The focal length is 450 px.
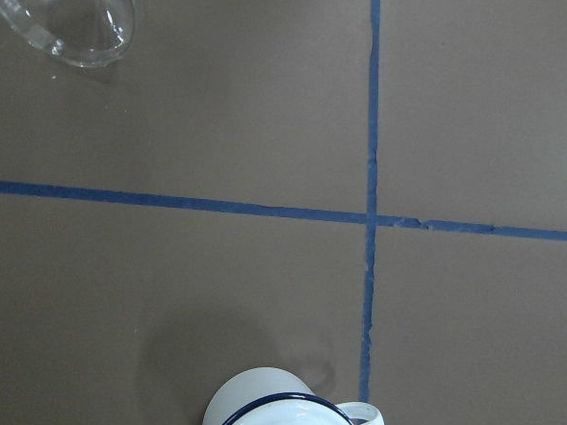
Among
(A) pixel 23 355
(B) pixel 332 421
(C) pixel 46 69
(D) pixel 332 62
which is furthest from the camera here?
(D) pixel 332 62

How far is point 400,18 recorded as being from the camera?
1.438 ft

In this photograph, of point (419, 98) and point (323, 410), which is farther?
point (419, 98)

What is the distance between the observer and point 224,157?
0.390 metres

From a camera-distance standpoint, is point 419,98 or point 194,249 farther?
point 419,98

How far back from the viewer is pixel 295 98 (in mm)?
408

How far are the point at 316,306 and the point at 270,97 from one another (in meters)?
0.192

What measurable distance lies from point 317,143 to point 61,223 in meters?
0.226

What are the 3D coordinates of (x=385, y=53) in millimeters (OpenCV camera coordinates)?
(99, -154, 431)

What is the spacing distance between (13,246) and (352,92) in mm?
317

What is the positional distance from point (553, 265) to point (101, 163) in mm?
439

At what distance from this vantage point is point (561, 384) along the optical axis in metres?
0.439

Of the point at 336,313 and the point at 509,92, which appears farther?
the point at 509,92

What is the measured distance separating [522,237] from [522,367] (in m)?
0.128

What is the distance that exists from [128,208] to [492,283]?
0.345 meters

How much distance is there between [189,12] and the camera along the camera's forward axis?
397 millimetres

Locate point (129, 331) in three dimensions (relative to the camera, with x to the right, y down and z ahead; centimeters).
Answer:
(-12.4, 9.6, 36.2)

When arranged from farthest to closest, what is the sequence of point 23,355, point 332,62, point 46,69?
point 332,62
point 46,69
point 23,355

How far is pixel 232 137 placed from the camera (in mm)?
393

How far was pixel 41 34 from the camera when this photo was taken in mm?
370

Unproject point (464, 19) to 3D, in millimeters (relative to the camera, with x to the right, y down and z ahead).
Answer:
(184, -196, 453)

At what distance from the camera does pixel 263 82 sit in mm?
404

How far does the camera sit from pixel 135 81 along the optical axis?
0.381 m
